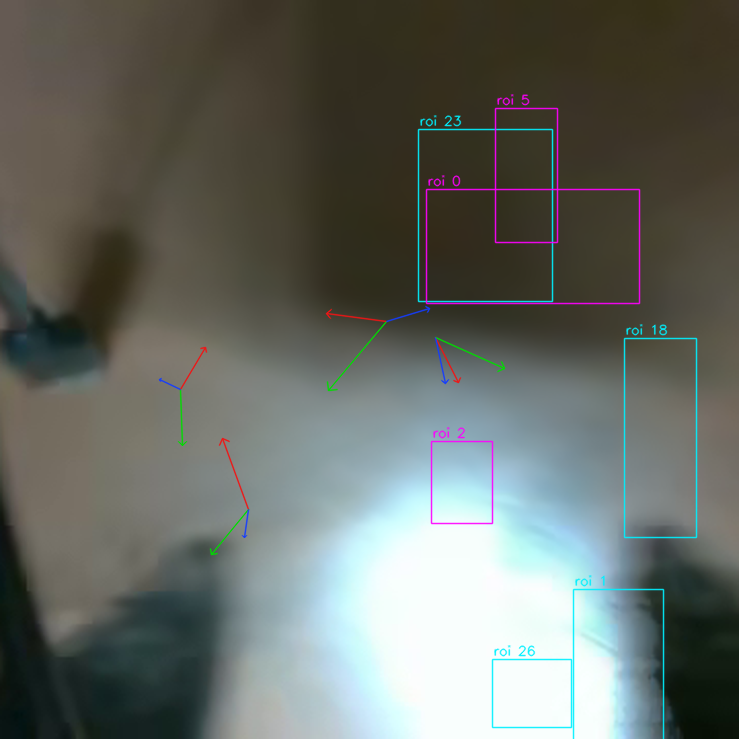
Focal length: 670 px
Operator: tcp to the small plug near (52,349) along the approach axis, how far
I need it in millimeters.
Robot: 73
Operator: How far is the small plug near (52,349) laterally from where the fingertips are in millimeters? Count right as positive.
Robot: -87
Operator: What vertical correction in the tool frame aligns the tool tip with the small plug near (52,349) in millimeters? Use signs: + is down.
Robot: -9
